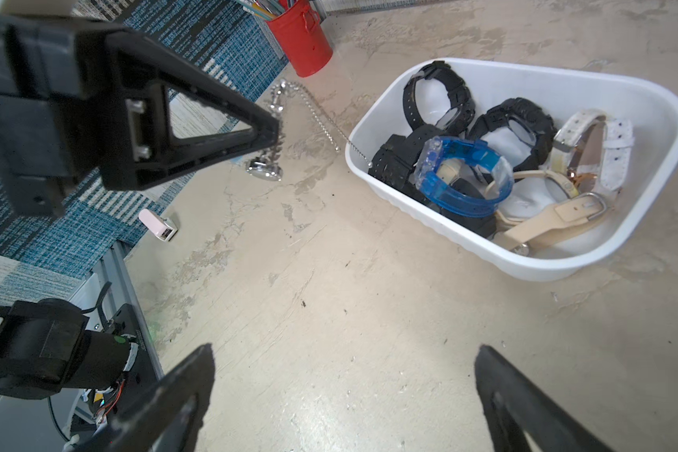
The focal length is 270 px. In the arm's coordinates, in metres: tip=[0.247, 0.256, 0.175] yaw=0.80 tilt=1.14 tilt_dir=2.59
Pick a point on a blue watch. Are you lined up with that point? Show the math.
Blue watch: pixel (442, 148)
Going straight down, the gripper lands at: (433, 396)
Error right in the picture: about 0.054 m
Error up in the picture: about 0.163 m
Picture right, in the arm's axes = (cos(yaw), sin(yaw)) = (cos(0.80), sin(0.80)) = (0.697, 0.717)
Picture up, in the arm's axes = (-sin(yaw), cos(yaw)) = (-0.717, 0.697)
Move = error right * picture right + error up * picture up = 0.054 * (0.697, 0.717) + 0.163 * (-0.717, 0.697) = (-0.079, 0.152) m
Target = tip + move = (0.247, 0.256) + (-0.079, 0.152) = (0.168, 0.408) m
Distance to move = sqrt((-0.079)^2 + 0.152^2) = 0.171 m
Lined up (within 0.02 m)? 0.171 >= 0.02, so no
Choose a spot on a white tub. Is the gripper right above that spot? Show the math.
White tub: pixel (566, 91)
Going straight down, the gripper lands at: (433, 396)
Error right in the picture: about 0.164 m
Error up in the picture: about 0.206 m
Picture right, in the arm's axes = (cos(yaw), sin(yaw)) = (cos(0.80), sin(0.80)) = (0.697, 0.717)
Picture up, in the arm's axes = (-sin(yaw), cos(yaw)) = (-0.717, 0.697)
Move = error right * picture right + error up * picture up = 0.164 * (0.697, 0.717) + 0.206 * (-0.717, 0.697) = (-0.033, 0.261) m
Target = tip + move = (0.247, 0.256) + (-0.033, 0.261) = (0.214, 0.517) m
Distance to move = sqrt((-0.033)^2 + 0.261^2) = 0.263 m
Lined up (within 0.02 m)? 0.263 >= 0.02, so no
